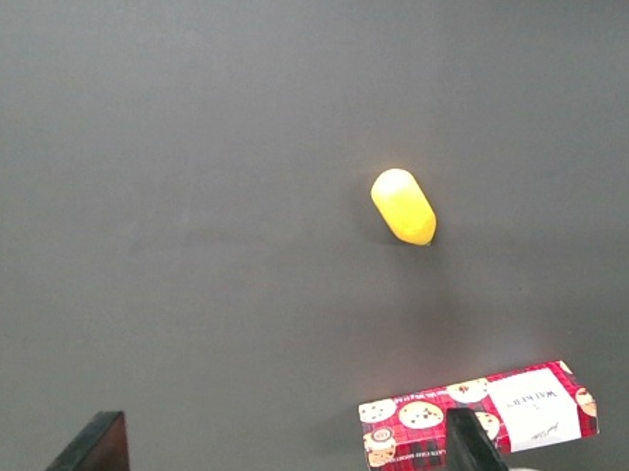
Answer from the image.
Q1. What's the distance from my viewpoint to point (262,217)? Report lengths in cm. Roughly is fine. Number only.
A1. 58

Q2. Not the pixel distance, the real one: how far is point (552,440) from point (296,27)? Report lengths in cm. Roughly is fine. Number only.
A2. 49

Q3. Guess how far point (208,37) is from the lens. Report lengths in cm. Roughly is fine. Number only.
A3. 54

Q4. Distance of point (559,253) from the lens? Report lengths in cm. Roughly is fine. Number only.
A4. 59

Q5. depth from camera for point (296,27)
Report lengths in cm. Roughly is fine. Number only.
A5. 54

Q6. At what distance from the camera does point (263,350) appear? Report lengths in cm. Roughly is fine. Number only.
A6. 62

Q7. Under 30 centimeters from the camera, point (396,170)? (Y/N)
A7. N

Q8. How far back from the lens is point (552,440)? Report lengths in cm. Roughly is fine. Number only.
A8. 54

